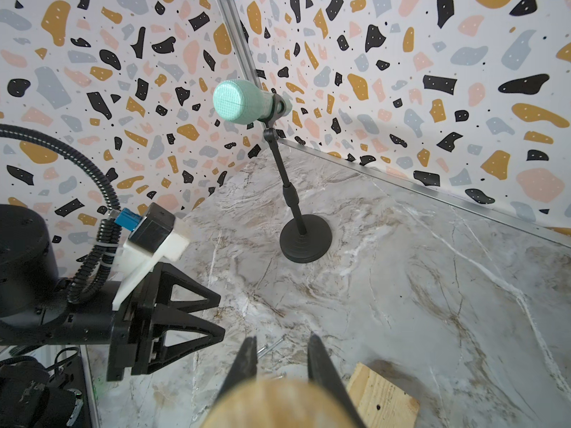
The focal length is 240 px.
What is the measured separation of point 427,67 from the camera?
1.359 ft

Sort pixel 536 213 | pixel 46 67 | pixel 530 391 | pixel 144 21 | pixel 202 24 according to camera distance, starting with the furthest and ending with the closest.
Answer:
pixel 202 24
pixel 144 21
pixel 46 67
pixel 536 213
pixel 530 391

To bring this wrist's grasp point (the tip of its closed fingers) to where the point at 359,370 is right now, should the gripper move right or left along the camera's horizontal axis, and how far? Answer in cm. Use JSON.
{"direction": "right", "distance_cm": 9.9}

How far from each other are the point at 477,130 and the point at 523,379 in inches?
13.68

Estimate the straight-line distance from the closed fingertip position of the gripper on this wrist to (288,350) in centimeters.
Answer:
34.6

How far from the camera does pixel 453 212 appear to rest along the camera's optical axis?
0.478m

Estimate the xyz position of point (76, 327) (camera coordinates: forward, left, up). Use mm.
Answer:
(209, 183, -93)

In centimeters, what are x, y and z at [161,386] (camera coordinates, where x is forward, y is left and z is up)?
(42.0, 21.9, -28.2)

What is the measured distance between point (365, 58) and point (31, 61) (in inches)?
25.89

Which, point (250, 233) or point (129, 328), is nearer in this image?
point (129, 328)

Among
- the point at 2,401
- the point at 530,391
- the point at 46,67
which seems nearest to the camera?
the point at 530,391

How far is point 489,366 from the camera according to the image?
12.65 inches

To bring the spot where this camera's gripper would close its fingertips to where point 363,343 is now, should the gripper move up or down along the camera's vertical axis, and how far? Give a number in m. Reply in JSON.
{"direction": "down", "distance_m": 0.138}

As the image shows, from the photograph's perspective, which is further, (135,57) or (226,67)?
(226,67)

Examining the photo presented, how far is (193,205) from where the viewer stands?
796mm

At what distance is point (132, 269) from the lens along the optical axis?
214mm

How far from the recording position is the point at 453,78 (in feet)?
1.304

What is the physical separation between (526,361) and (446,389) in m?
0.105

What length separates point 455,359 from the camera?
33.5cm

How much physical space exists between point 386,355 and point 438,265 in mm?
171

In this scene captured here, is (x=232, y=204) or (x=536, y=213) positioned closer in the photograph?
(x=536, y=213)

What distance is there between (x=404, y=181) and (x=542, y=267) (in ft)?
0.886

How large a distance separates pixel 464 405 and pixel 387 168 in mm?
452

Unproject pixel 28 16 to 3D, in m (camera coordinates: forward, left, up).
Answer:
(0.439, 0.481, 0.343)

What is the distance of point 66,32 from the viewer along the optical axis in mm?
476

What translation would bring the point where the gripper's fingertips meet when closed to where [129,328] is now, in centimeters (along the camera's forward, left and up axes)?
(11.5, 13.7, -4.4)

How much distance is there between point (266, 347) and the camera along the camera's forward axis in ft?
1.354
